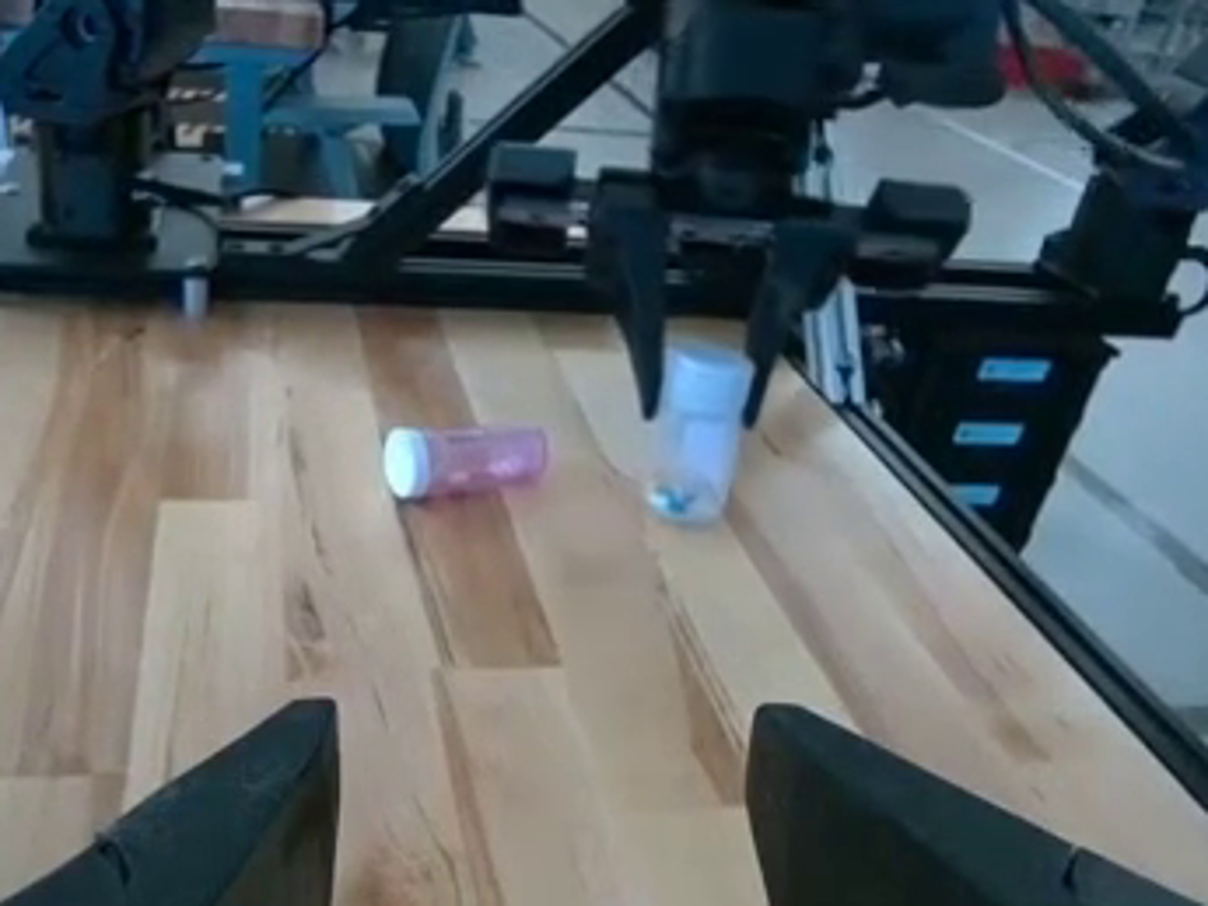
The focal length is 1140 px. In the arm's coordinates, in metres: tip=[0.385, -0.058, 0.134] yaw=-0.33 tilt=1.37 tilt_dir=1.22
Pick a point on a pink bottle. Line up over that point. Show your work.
Pink bottle: at (467, 463)
Going straight down, the gripper lands: below the picture
Gap right in the picture ≈ 0.002 m
Gap up in the picture ≈ 0.315 m
Picture right, in the arm's axes = (cos(yaw), sin(yaw)) = (cos(-0.33), sin(-0.33)) = (0.946, -0.324)
Picture up, in the arm's axes = (-sin(yaw), cos(yaw)) = (0.324, 0.946)
Move = gap right * picture right + gap up * picture up = 0.002 * (0.946, -0.324) + 0.315 * (0.324, 0.946) = (0.104, 0.297) m
New position = tip + move = (0.385, -0.058) + (0.104, 0.297) = (0.489, 0.239) m
Distance to move = sqrt(0.104^2 + 0.297^2) = 0.315 m
Lined up to begin with (within 0.02 m)? 0.315 >= 0.02, so no
